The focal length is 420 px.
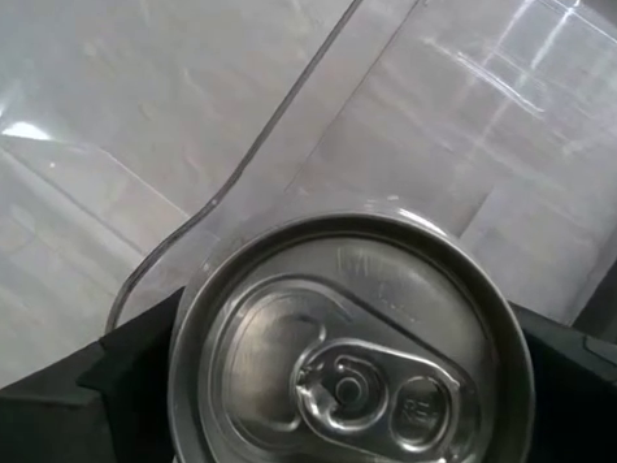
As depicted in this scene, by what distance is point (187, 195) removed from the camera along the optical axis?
0.691 feet

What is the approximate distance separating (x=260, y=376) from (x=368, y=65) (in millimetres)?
189

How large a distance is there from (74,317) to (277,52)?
170 millimetres

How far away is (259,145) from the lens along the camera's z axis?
0.705 ft

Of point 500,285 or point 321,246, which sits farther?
point 500,285

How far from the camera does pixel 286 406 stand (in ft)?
0.243

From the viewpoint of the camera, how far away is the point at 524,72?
226mm

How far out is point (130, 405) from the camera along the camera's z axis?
0.066 meters

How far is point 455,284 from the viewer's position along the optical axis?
0.271 ft

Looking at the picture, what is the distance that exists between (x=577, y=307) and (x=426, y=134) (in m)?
0.117

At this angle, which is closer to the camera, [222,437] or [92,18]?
[222,437]

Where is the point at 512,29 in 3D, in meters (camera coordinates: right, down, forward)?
(0.109, -0.108, 0.228)

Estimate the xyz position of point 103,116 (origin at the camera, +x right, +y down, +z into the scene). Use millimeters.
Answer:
(-105, -59, 211)

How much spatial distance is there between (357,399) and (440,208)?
161mm

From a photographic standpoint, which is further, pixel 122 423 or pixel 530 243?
pixel 530 243

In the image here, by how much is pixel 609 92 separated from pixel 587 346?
21.2 cm

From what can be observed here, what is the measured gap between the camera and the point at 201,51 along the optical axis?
217mm

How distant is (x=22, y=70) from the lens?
20.9 centimetres

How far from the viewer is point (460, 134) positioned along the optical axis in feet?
0.727

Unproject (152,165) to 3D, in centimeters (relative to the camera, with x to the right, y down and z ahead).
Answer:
(-7.9, -3.3, 21.1)
